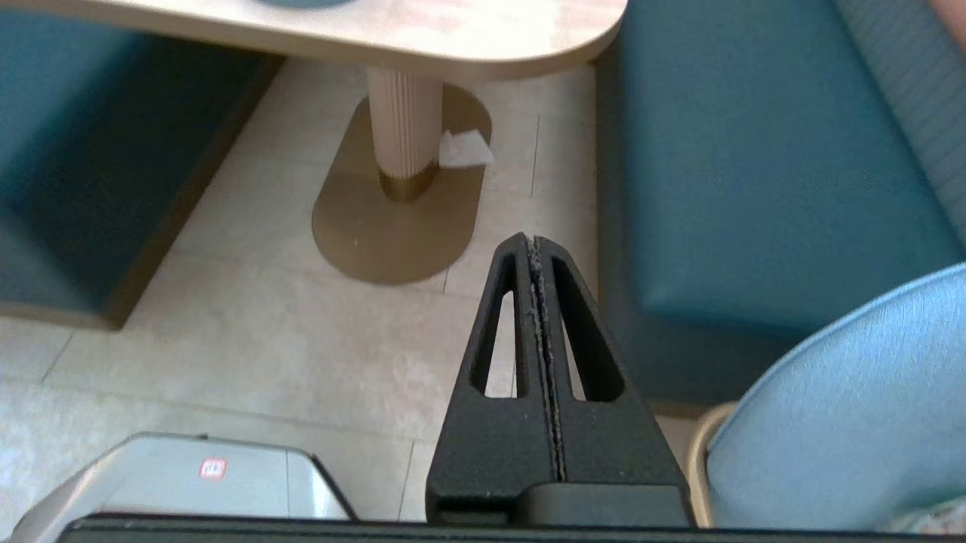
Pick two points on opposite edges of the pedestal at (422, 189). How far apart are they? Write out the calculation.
Physical span ≈ 40.7 cm
Edges: (336, 154), (476, 211)
Span in the image = √((476 − 336)² + (211 − 154)²) = 151 px
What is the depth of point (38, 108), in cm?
70.2
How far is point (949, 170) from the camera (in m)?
0.735
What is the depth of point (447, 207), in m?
1.206
